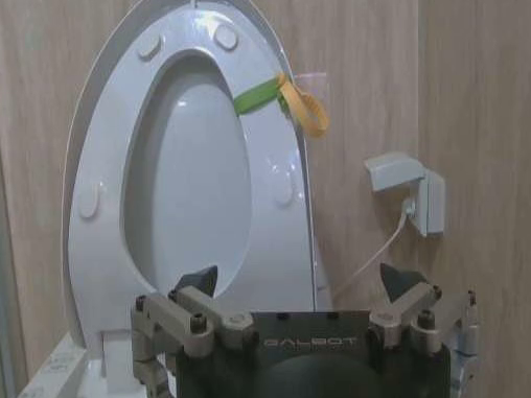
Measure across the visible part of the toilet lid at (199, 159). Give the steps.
Physical size ~ 36.8 cm
Opposite edges: (65, 171), (304, 151)
Size in pixels = sqrt((304 - 65)**2 + (171 - 151)**2) = 240 px
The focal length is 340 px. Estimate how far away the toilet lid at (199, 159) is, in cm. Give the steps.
Depth = focal length * physical size / size in pixels = 340 * 36.8 / 240 = 52.1 cm
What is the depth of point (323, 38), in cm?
80.2
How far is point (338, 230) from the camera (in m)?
0.822
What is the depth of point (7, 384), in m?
0.838
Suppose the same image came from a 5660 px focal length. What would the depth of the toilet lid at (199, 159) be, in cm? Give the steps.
Depth = focal length * physical size / size in pixels = 5660 * 36.8 / 240 = 867.9 cm
